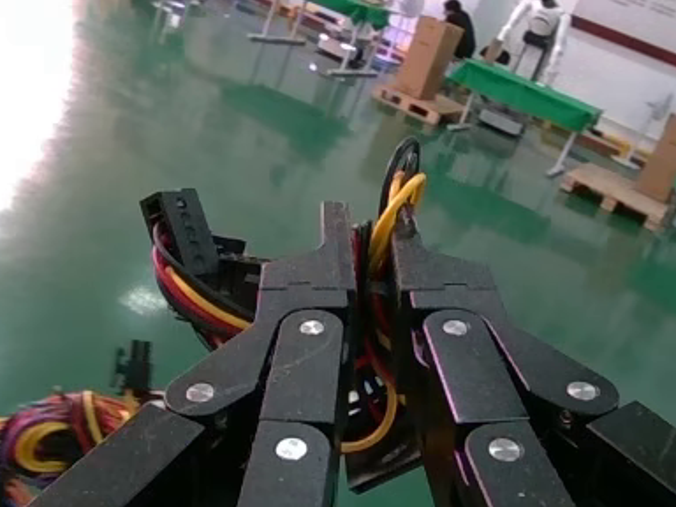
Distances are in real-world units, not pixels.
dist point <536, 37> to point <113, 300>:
18.2 ft
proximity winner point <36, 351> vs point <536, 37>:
point <36, 351>
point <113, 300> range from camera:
8.2 ft
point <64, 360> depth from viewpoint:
7.0 ft
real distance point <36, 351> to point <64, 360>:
0.3 ft
